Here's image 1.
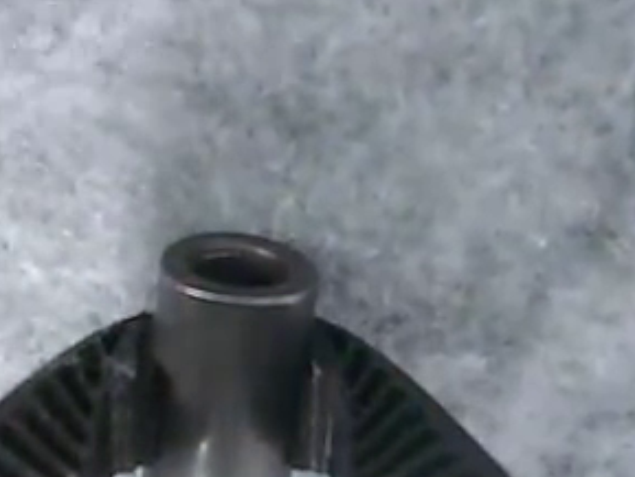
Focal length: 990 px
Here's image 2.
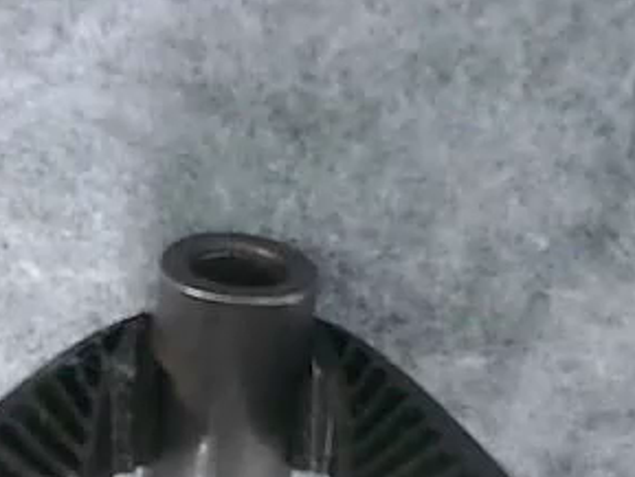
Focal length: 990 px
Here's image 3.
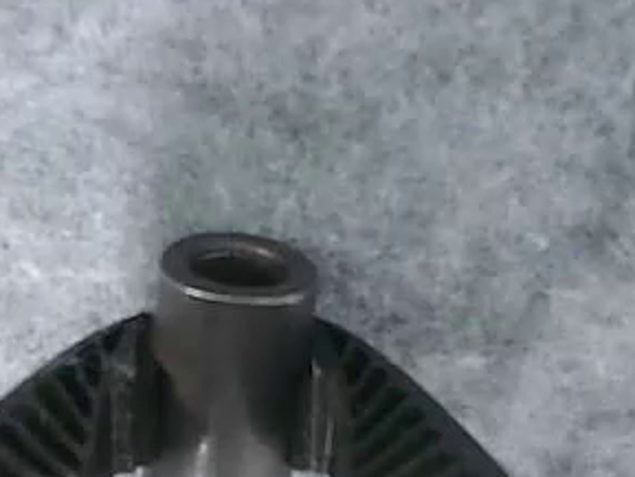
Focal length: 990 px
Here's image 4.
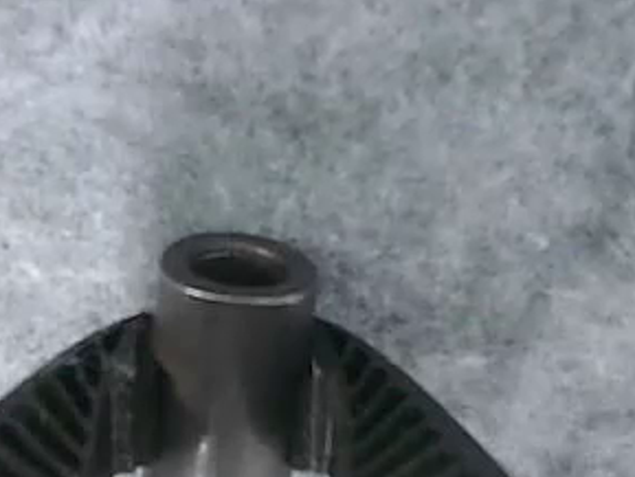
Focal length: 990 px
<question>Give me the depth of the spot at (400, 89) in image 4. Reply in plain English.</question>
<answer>Its depth is about 115 mm.</answer>
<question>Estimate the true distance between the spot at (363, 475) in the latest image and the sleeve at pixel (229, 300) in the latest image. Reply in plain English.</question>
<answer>Looks like 22 mm.</answer>
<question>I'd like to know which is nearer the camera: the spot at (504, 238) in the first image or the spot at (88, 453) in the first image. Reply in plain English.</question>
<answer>The spot at (88, 453) in the first image is closer.</answer>
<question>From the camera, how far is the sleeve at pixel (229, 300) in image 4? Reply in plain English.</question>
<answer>Roughly 104 mm from the viewpoint.</answer>
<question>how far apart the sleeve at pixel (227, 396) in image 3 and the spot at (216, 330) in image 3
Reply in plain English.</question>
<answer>It's about 8 mm.</answer>
